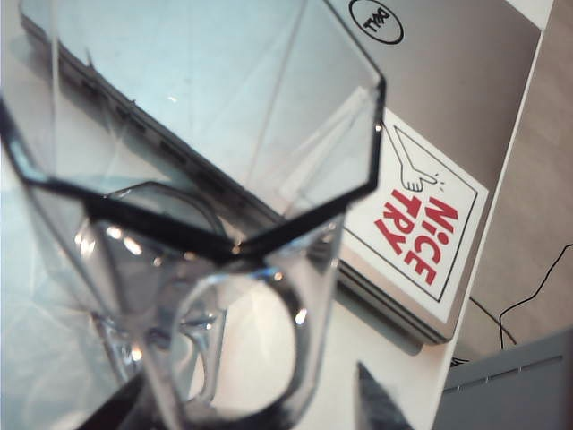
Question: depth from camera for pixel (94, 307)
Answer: 0.144 meters

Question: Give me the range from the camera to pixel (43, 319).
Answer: 0.137 meters

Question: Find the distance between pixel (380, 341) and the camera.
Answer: 0.184 meters

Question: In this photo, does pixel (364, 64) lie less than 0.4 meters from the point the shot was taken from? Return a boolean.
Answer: true

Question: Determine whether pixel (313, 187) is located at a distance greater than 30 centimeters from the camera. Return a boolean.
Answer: false

